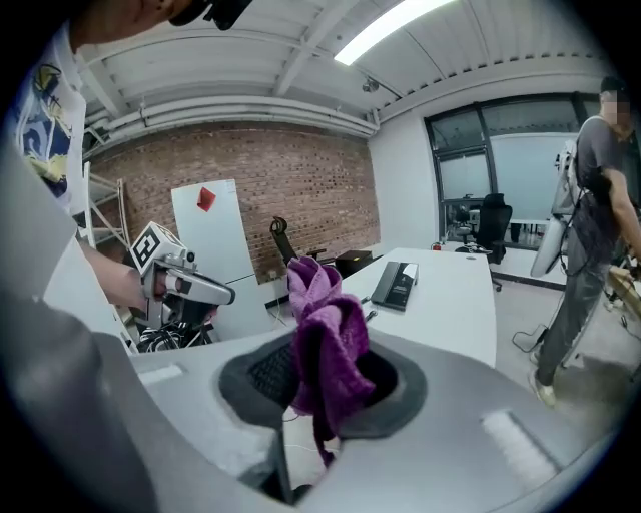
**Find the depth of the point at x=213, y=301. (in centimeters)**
18.7 cm.

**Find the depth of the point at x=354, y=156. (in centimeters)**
240.8 cm.

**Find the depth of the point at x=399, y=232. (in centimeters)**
259.6 cm.

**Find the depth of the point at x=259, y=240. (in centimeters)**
174.8 cm.

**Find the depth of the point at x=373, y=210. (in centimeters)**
277.8 cm.

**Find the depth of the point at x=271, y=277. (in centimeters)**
188.4 cm.

